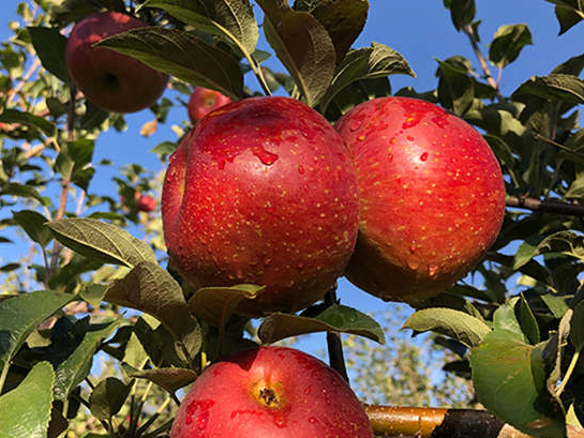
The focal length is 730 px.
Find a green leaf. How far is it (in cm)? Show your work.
Pixel: (181, 58)
Edge pixels: (111, 35), (242, 80)
Apparent span = √((242 - 111)² + (80 - 35)²) = 139 px
Physical span ≈ 6.0 cm
Distance = focal length × physical span / apparent span = 730 × 6.0 / 139 = 31.5 cm
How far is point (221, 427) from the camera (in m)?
0.260
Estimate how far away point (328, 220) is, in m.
0.274
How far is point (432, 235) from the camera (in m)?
0.289
